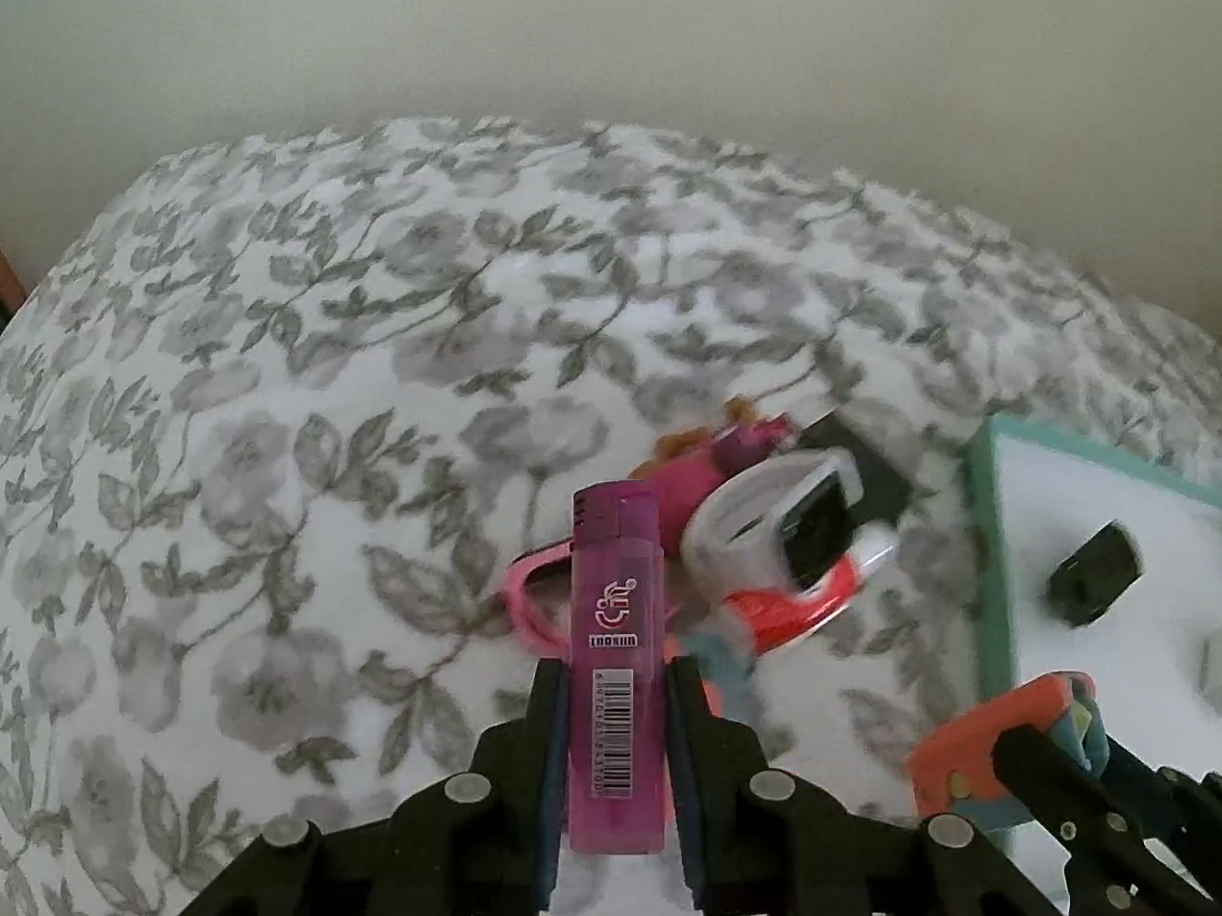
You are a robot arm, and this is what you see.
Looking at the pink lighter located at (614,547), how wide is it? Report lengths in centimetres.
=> 1.9
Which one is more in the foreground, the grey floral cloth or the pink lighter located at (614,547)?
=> pink lighter
